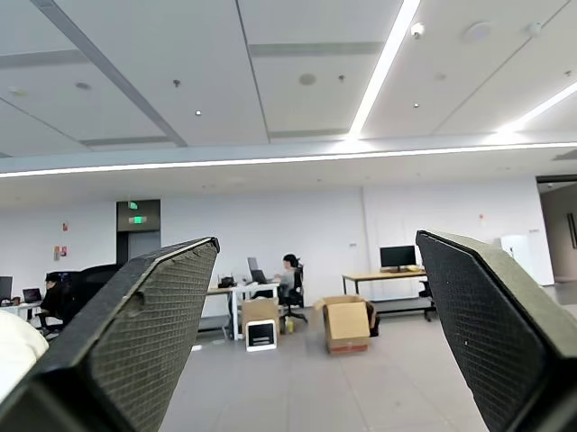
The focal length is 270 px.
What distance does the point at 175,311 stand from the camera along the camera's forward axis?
72mm

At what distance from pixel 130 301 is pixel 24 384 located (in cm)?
2.1

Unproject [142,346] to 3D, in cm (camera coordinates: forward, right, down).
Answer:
(6.3, -3.5, 2.7)

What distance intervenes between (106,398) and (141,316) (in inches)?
0.63

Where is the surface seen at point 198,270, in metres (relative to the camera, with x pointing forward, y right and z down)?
(0.085, -0.031, 0.012)

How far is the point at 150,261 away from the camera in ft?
0.222

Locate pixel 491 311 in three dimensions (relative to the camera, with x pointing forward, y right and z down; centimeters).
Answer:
(6.2, 4.4, 1.8)

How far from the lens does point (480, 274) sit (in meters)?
0.064

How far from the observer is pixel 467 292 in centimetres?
6.9

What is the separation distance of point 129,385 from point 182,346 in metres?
0.019

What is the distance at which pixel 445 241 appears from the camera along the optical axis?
79mm

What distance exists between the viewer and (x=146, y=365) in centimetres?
6.3

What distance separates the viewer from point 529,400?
0.053 meters

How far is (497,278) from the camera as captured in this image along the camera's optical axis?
0.061 m

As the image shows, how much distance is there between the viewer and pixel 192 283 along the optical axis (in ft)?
0.266

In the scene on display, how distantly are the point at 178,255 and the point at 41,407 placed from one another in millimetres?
39

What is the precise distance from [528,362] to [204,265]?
0.086m

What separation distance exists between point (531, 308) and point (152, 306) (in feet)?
0.272
